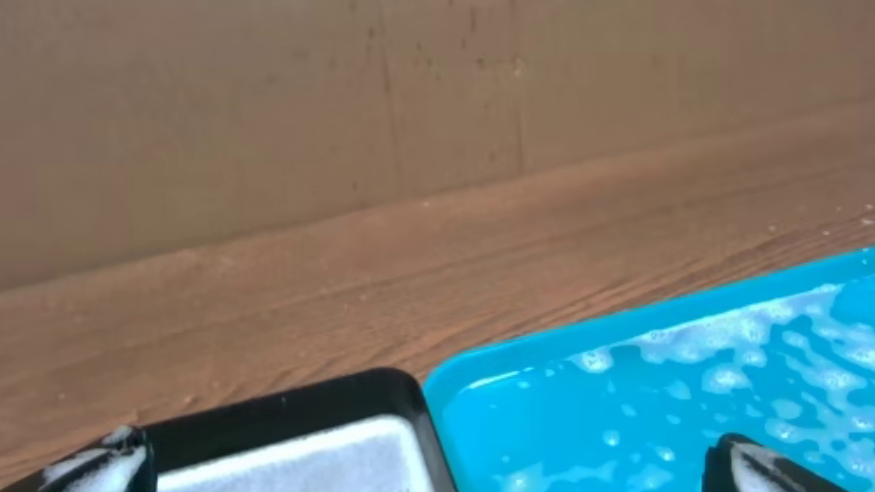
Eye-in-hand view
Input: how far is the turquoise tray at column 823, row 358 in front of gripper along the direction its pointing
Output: approximately 20.9 cm
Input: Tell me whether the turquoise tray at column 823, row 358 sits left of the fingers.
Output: no
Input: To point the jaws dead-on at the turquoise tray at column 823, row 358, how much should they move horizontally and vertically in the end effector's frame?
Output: 23.7 cm right / 13.2 cm down
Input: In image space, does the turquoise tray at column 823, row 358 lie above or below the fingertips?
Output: above
